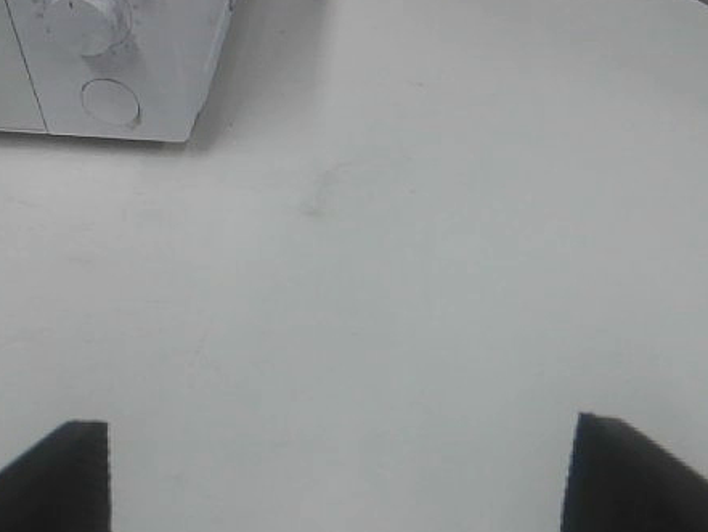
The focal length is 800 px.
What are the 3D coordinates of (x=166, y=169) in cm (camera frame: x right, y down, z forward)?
(-12.4, -6.3, 52.6)

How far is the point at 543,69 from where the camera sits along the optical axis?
61.8cm

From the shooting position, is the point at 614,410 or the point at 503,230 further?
the point at 503,230

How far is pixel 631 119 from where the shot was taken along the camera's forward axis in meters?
0.58

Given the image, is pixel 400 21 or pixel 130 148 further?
pixel 400 21

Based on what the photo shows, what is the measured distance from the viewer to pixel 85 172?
0.52m

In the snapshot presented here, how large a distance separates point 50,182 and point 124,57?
0.10 meters

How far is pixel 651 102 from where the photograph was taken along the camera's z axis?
23.40 inches

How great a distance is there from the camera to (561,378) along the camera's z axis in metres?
0.42

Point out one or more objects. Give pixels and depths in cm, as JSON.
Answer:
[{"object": "microwave", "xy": [170, 10], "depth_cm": 45.1}]

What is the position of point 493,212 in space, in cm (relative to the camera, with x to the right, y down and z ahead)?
(8.8, -3.4, 50.8)

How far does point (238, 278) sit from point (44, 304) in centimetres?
10.9

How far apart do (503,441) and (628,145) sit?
0.26 metres

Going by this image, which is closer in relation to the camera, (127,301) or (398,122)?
(127,301)

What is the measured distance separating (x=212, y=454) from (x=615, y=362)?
0.711 ft

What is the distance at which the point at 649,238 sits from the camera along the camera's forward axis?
0.50 m

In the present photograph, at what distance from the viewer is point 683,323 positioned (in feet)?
1.48

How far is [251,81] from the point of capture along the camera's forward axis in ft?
1.95
